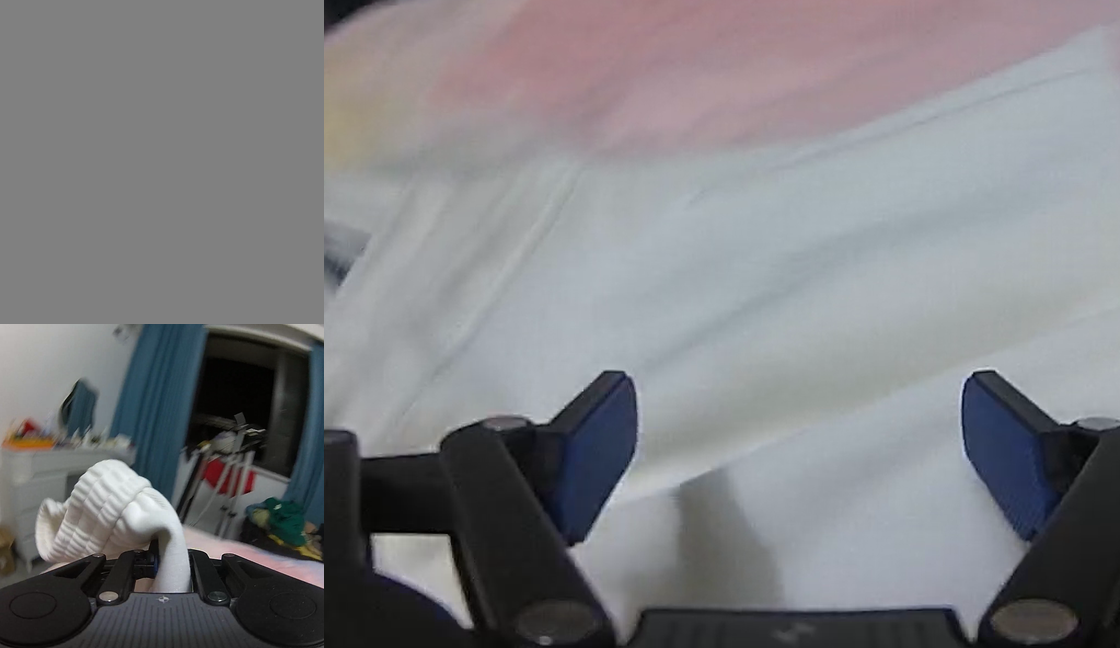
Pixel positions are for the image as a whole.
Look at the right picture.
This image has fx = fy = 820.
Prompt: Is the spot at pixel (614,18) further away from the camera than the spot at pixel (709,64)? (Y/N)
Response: Y

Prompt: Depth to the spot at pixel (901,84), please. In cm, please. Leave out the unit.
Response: 36

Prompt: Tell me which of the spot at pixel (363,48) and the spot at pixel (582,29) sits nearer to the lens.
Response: spot at pixel (582,29)

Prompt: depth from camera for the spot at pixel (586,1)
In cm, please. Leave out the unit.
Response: 53

